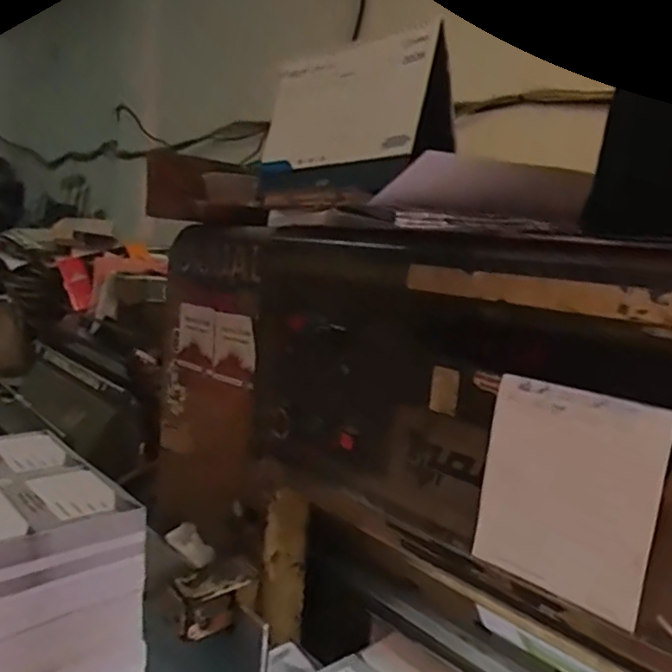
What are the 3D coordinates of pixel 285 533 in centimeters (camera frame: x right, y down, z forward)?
(-6.8, 26.5, 82.2)

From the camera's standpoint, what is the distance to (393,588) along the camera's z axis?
79.6 centimetres

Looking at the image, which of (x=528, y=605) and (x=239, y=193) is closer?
(x=528, y=605)

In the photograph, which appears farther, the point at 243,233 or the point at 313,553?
the point at 313,553

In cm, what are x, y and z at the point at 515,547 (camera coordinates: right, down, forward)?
(13.6, 16.0, 46.5)

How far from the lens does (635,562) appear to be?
1.327 ft

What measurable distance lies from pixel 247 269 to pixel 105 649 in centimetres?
47.1

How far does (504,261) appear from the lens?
482 mm

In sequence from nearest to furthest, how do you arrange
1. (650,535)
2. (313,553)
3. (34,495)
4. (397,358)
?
(650,535) < (397,358) < (34,495) < (313,553)

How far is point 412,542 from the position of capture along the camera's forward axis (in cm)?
62.0

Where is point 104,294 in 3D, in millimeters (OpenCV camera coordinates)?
(-821, -146, 2176)

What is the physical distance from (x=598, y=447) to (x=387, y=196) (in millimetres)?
254

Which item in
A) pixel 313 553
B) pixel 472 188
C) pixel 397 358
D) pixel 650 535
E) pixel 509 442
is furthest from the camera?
pixel 313 553

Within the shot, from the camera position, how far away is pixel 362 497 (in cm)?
62.0

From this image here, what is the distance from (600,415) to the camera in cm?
42.4

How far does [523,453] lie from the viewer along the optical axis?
45.8 centimetres

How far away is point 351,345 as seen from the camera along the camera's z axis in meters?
0.62

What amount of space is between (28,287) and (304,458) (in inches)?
82.18

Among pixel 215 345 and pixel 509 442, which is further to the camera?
pixel 215 345

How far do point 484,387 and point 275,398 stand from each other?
264mm

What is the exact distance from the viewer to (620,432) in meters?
0.41

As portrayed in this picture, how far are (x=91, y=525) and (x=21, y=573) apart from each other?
0.07m

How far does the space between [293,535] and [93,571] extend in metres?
0.28
